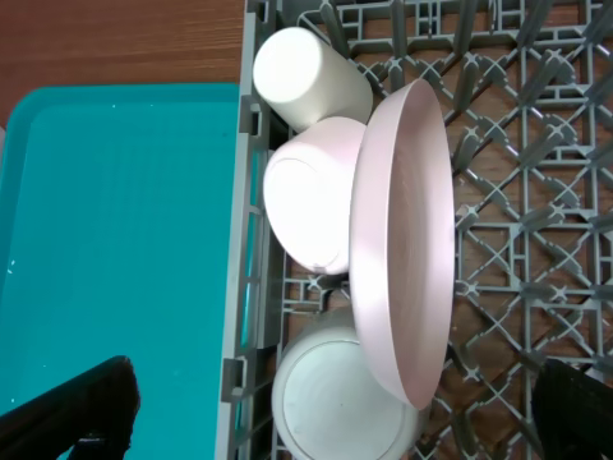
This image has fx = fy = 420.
> Of the two, the point at (x=319, y=31) and the point at (x=42, y=341), which one is farther back?
point at (x=42, y=341)
> Of the two, the point at (x=18, y=298) and the point at (x=285, y=426), which one is farther back?
point at (x=18, y=298)
> Of the two, the point at (x=341, y=253) and the point at (x=206, y=138), which one is farther back?
point at (x=206, y=138)
> How far from the camera would you say the point at (x=452, y=67) is? In centimeters, please. No need to be exact.
36
> How much is the distance from the point at (x=452, y=67) to the point at (x=206, y=138)? In centimeters, please. No need to be exact.
25
